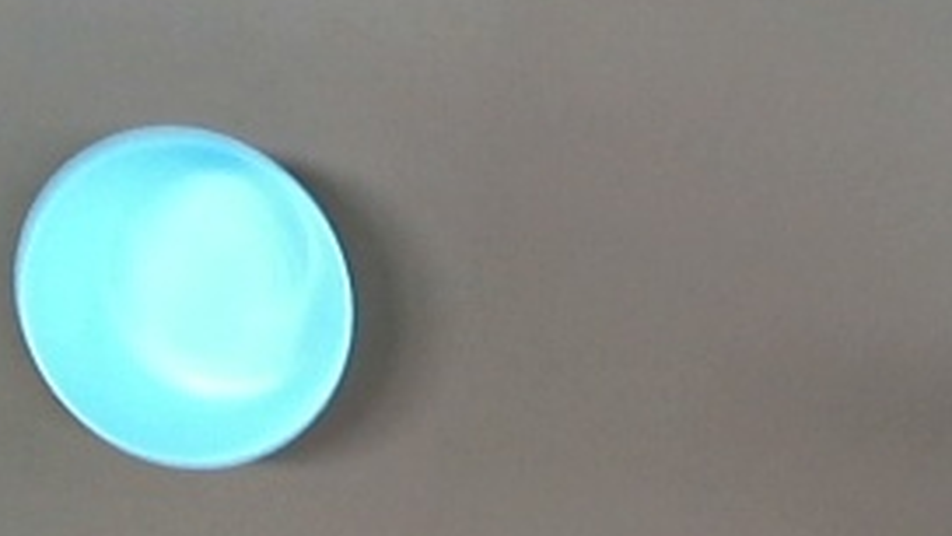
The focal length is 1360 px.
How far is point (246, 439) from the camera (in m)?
0.51
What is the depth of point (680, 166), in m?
0.50
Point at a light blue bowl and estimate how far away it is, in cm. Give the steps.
Location: (183, 285)
Edges: (183, 131), (183, 467)
Span in the image = 467 - 131 = 336 px
Physical span: about 12.4 cm
Depth = focal length * physical span / span in the image = 1360 * 12.4 / 336 = 50.2 cm
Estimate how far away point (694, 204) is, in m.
0.50
